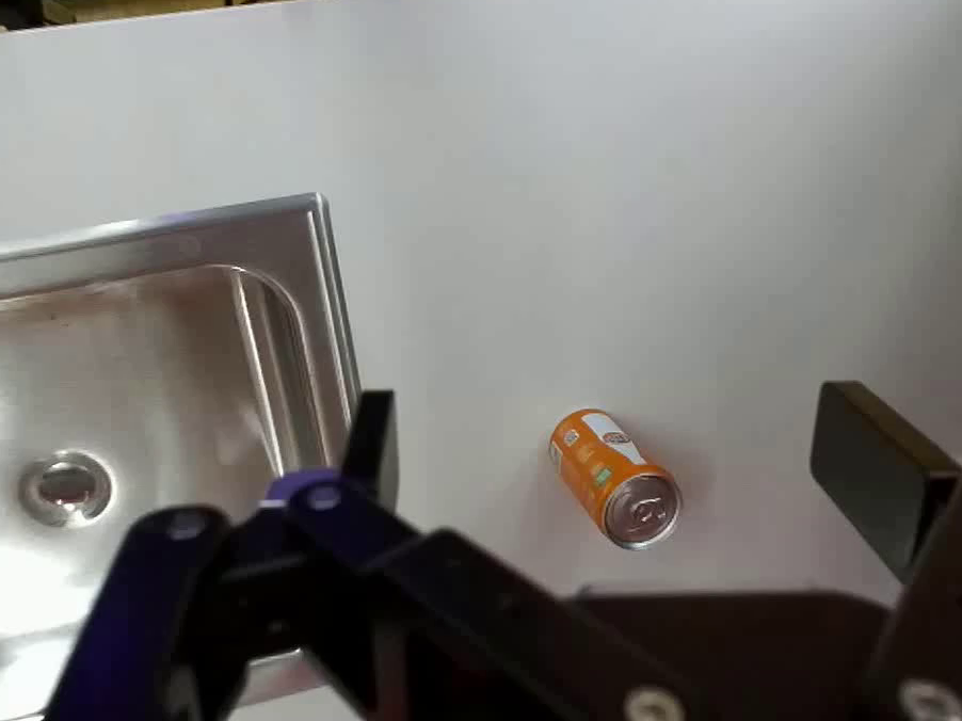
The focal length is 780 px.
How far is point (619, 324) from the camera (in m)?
0.561
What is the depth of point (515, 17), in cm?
48.3
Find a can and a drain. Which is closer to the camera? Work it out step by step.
Can: at (625, 490), depth ≈ 48.3 cm
Drain: at (65, 482), depth ≈ 62.3 cm
Depths: 48.3 < 62.3
Closer: can
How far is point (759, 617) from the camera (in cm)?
9.0
